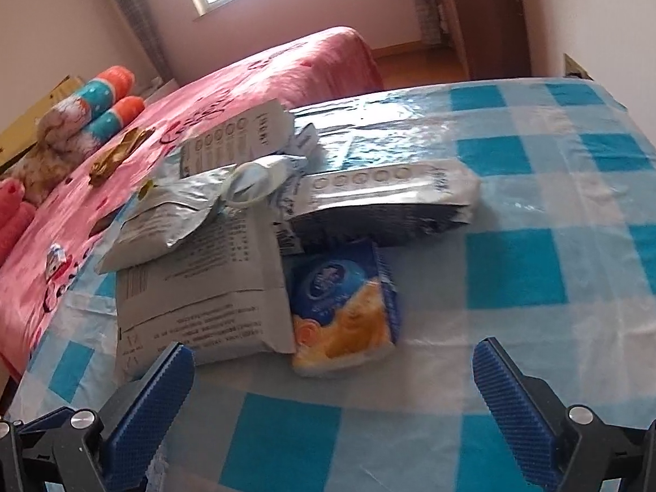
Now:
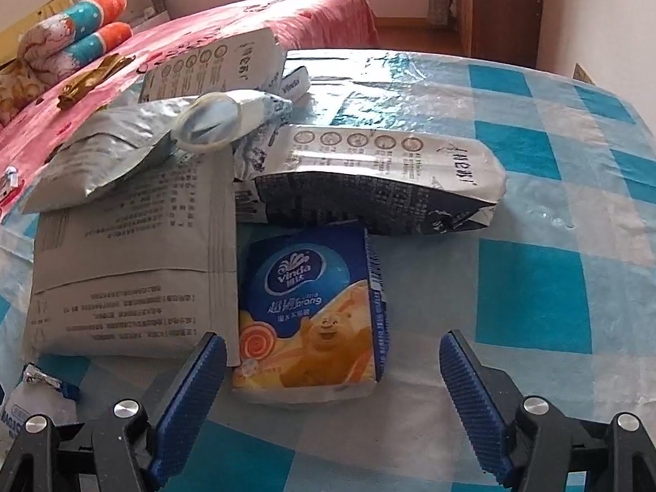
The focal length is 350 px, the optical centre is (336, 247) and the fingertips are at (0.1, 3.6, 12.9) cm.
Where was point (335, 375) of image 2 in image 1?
[363, 343]
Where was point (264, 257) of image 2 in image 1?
[304, 275]
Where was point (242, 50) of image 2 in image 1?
[258, 120]
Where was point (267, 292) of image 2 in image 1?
[309, 298]
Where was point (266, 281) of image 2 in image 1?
[308, 291]
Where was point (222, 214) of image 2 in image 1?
[268, 248]
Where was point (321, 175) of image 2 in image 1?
[336, 209]
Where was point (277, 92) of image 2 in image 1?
[294, 150]
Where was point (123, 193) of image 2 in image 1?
[191, 245]
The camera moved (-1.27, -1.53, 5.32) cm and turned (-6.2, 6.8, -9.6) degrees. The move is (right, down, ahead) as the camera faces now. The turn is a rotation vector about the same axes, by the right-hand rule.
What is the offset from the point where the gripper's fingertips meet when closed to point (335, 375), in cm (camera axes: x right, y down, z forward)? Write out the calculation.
Match in image 1: (363, 343)
Lens distortion: small
Corrected for the turn = (363, 343) rotated by (6.2, -6.8, 9.6) degrees = (309, 303)
Parallax in y = 303 - 375 = -72 px
Pixels from centre = 303 - 247 = 56 px
Depth = (focal length * move down - pixels from centre * move ahead) / parallax = (350 * (-1.53) - 56 * 5.32) / (-72) = (-535.5 - 297.92) / (-72) = -833.42 / (-72) = 11.6 cm
Right of the camera: about 0.0 cm
Down from the camera: about 4.5 cm
From the fingertips = (right, down, depth) - fingertips = (0.0, 4.5, 11.6) - (0.1, 3.6, 12.9) = (-0.1, 0.9, -1.3) cm
Between the fingers? yes
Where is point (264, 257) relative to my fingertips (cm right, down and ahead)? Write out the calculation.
Match in image 1: (304, 275)
Lens distortion: small
Corrected for the turn = (304, 275) rotated by (6.2, -6.8, 9.6) degrees = (261, 228)
Parallax in y = 228 - 257 = -29 px
Pixels from centre = 228 - 247 = -19 px
Depth = (focal length * move down - pixels from centre * move ahead) / parallax = (350 * (-1.53) - (-19) * 5.32) / (-29) = (-535.5 - (-101.08)) / (-29) = -434.42 / (-29) = 15.0 cm
Right of the camera = (x - centre x) * depth / focal length = (264 - 336) * 15.0 / 350 = -3.1 cm
Down from the camera = (y - centre y) * depth / focal length = (257 - 247) * 15.0 / 350 = 0.4 cm
From the fingertips = (right, down, depth) - fingertips = (-3.1, 0.4, 15.0) - (0.1, 3.6, 12.9) = (-3.2, -3.2, 2.1) cm
Between the fingers? no
